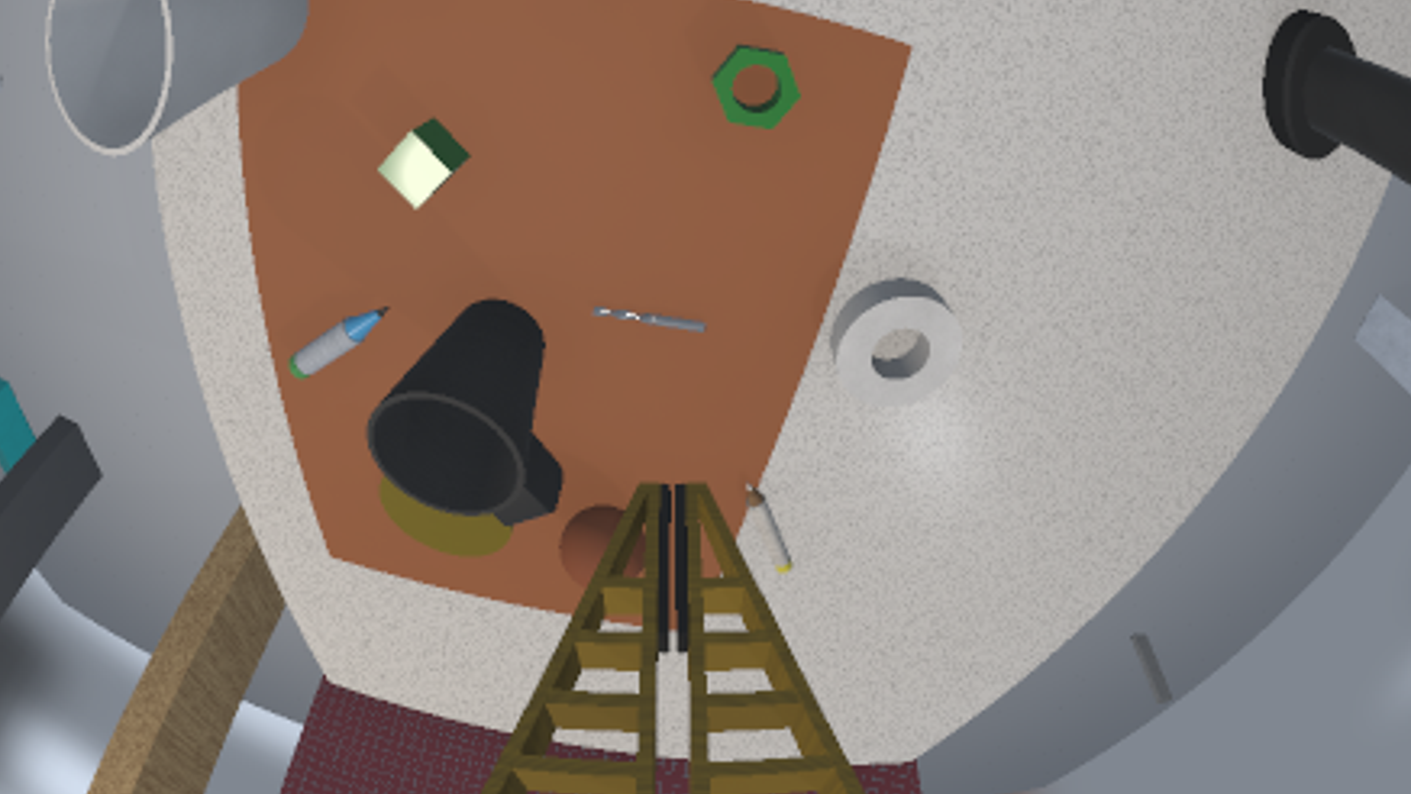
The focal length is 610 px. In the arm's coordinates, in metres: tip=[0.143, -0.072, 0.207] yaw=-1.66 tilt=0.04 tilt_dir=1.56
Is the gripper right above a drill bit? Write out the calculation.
Drill bit: pixel (650, 317)
Spot straight below the gripper: (690, 171)
Error right in the image ≈ -0.019 m
Error up in the image ≈ -0.076 m
Image right, in the arm's axes = (cos(yaw), sin(yaw)) = (cos(-1.66), sin(-1.66)) = (-0.089, -0.996)
Image up, in the arm's axes = (-sin(yaw), cos(yaw)) = (0.996, -0.089)
Move = error right · image right + error up · image up = -0.019 · (-0.089, -0.996) + (-0.076) · (0.996, -0.089) = (-0.074, 0.026) m
Target = tip + move = (0.143, -0.072) + (-0.074, 0.026) = (0.069, -0.046) m
Distance to move = √((-0.074)² + 0.026²) = 0.078 m
Lined up (within 0.02 m)? 0.078 ≥ 0.02, so no
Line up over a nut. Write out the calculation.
Nut: pixel (757, 114)
Spot straight below the gripper: (690, 171)
Error right in the image ≈ 0.027 m
Error up in the image ≈ 0.032 m
Image right, in the arm's axes = (cos(yaw), sin(yaw)) = (cos(-1.66), sin(-1.66)) = (-0.089, -0.996)
Image up, in the arm's axes = (-sin(yaw), cos(yaw)) = (0.996, -0.089)
Move = error right · image right + error up · image up = 0.027 · (-0.089, -0.996) + 0.032 · (0.996, -0.089) = (0.029, -0.030) m
Target = tip + move = (0.143, -0.072) + (0.029, -0.030) = (0.172, -0.102) m
Distance to move = √(0.029² + (-0.030)²) = 0.042 m
Lined up already (within 0.02 m)? 0.042 ≥ 0.02, so no
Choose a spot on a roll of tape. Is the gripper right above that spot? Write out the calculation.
Roll of tape: pixel (896, 372)
Spot straight below the gripper: (690, 171)
Error right in the image ≈ 0.111 m
Error up in the image ≈ -0.100 m
Image right, in the arm's axes = (cos(yaw), sin(yaw)) = (cos(-1.66), sin(-1.66)) = (-0.089, -0.996)
Image up, in the arm's axes = (-sin(yaw), cos(yaw)) = (0.996, -0.089)
Move = error right · image right + error up · image up = 0.111 · (-0.089, -0.996) + (-0.100) · (0.996, -0.089) = (-0.109, -0.102) m
Target = tip + move = (0.143, -0.072) + (-0.109, -0.102) = (0.034, -0.174) m
Distance to move = √((-0.109)² + (-0.102)²) = 0.149 m
Lined up (within 0.02 m)? 0.149 ≥ 0.02, so no
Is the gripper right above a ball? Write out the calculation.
Ball: pixel (592, 543)
Spot straight below the gripper: (690, 171)
Error right in the image ≈ -0.053 m
Error up in the image ≈ -0.211 m
Image right, in the arm's axes = (cos(yaw), sin(yaw)) = (cos(-1.66), sin(-1.66)) = (-0.089, -0.996)
Image up, in the arm's axes = (-sin(yaw), cos(yaw)) = (0.996, -0.089)
Move = error right · image right + error up · image up = -0.053 · (-0.089, -0.996) + (-0.211) · (0.996, -0.089) = (-0.205, 0.072) m
Target = tip + move = (0.143, -0.072) + (-0.205, 0.072) = (-0.062, 0.000) m
Distance to move = √((-0.205)² + 0.072²) = 0.217 m
Lined up (within 0.02 m)? 0.217 ≥ 0.02, so no
